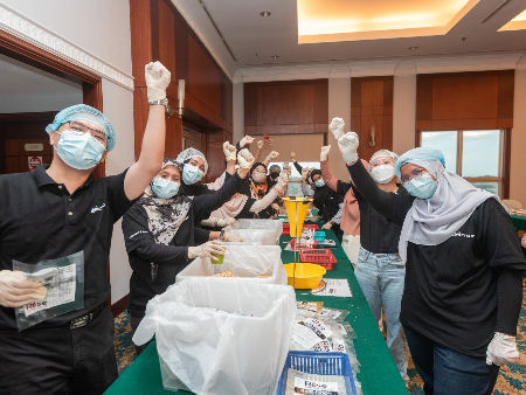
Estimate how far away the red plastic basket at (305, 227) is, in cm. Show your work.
Opposite edges: (282, 229), (318, 229)
Actual span ≈ 37.1 cm
Span in the image = 318 - 282 = 36 px
Focal length ≈ 320 px
Distance = focal length × actual span / span in the image = 320 × 37.1 / 36 = 329.8 cm
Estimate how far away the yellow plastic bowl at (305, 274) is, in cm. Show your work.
Opposite edges: (285, 270), (326, 271)
Actual span ≈ 21.7 cm
Span in the image = √((326 - 285)² + (271 - 270)²) = 41 px
Distance = focal length × actual span / span in the image = 320 × 21.7 / 41 = 169.4 cm
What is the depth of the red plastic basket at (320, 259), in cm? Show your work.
Opposite edges: (300, 250), (336, 262)
Actual span ≈ 24.7 cm
Span in the image = √((336 - 300)² + (262 - 250)²) = 38 px
Distance = focal length × actual span / span in the image = 320 × 24.7 / 38 = 208.0 cm
